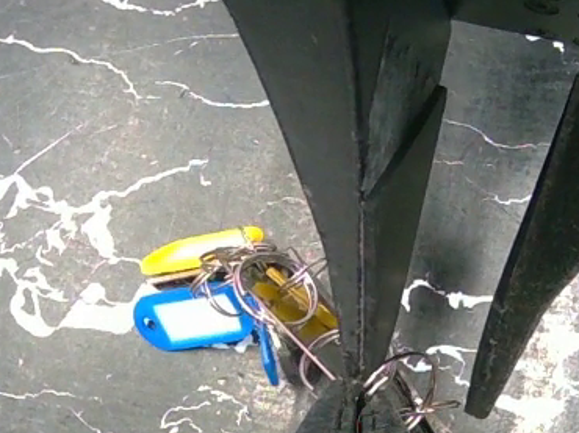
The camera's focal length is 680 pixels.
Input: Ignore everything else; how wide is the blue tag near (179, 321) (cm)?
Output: 2.0 centimetres
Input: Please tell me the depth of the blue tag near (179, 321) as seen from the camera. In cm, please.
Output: 23.3 centimetres
